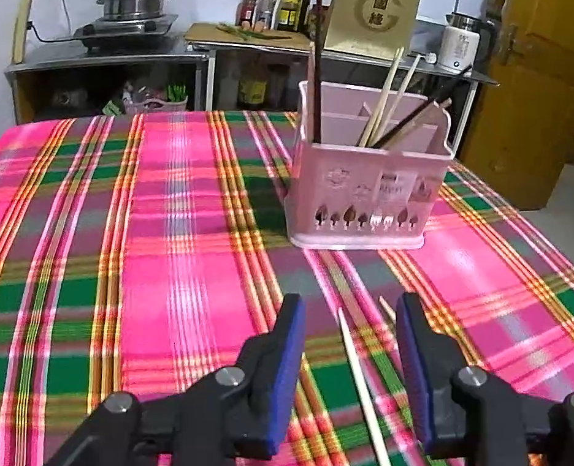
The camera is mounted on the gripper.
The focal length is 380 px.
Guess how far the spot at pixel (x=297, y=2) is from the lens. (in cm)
134.5cm
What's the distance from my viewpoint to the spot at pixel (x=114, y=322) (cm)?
27.2cm
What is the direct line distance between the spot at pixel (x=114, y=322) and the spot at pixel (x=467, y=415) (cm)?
27.1cm
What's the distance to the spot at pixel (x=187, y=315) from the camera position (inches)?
11.4in
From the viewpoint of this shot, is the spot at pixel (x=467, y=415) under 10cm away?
yes
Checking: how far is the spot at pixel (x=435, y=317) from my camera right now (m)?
0.306m
